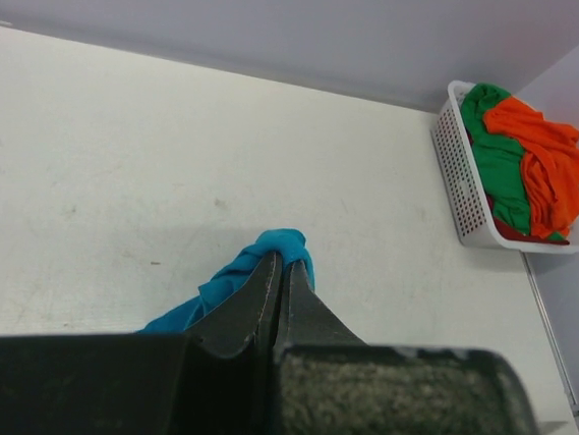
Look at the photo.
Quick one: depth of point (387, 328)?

The camera is 0.621 meters from point (387, 328).

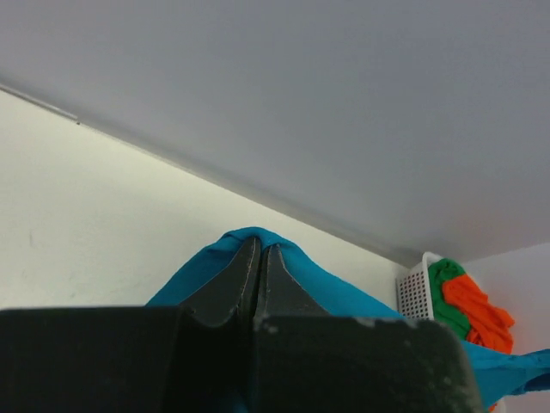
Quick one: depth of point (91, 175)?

The camera is 0.504 meters from point (91, 175).

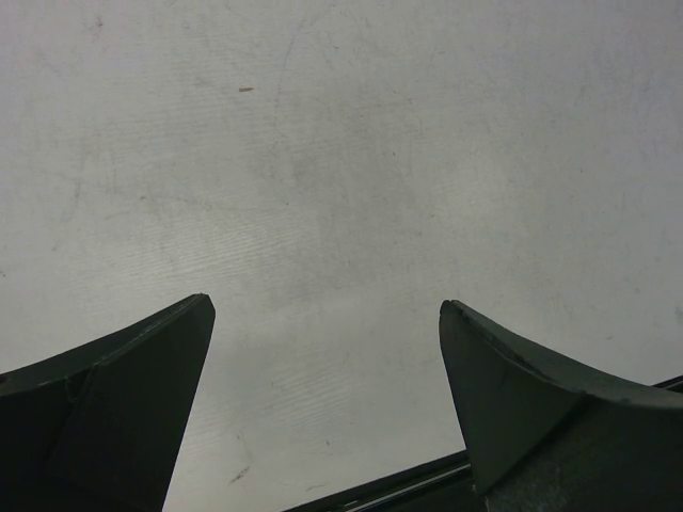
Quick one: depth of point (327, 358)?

The camera is 0.347 meters from point (327, 358).

